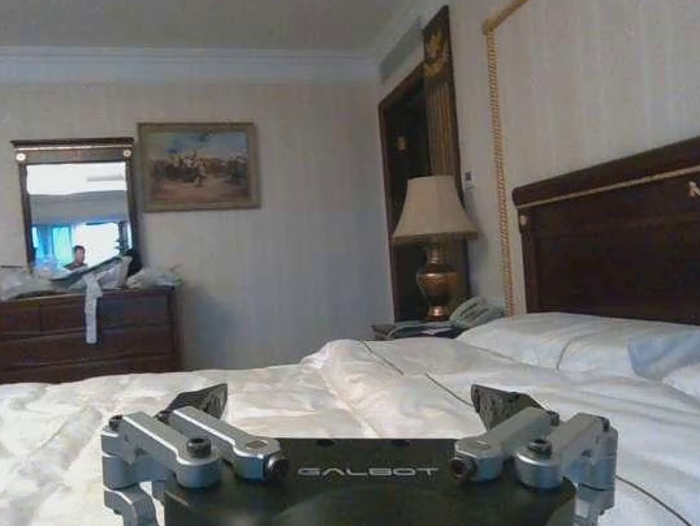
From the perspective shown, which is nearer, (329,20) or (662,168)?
(662,168)

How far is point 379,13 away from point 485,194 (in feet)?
5.12

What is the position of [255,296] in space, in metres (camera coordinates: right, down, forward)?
(-0.690, 0.246, 3.692)

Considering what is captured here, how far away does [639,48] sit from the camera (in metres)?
1.65

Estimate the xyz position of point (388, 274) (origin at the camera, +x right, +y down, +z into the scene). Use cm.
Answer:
(29.3, 9.0, 397.6)

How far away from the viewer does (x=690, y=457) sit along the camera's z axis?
583mm

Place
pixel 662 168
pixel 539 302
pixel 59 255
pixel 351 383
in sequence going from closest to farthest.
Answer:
pixel 351 383 → pixel 662 168 → pixel 539 302 → pixel 59 255

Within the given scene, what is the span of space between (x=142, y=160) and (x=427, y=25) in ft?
6.77

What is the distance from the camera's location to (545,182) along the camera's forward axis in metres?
2.03

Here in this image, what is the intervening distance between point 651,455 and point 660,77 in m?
1.38

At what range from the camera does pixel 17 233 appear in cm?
327.0

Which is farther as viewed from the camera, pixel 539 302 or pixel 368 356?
pixel 539 302

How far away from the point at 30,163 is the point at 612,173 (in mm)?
3375

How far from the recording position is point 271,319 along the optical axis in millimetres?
3717

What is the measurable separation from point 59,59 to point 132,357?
2.09 meters

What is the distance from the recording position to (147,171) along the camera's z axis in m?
3.50

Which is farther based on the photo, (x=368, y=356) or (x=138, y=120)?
(x=138, y=120)

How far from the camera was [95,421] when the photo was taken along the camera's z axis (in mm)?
1162

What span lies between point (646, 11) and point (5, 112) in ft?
11.80

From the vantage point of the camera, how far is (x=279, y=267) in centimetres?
374.5

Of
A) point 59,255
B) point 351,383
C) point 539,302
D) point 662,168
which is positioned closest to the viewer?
point 351,383

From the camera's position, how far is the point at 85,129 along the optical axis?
340.4 centimetres

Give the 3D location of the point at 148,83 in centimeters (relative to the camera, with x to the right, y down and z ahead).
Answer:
(-140.7, -125.2, 352.3)
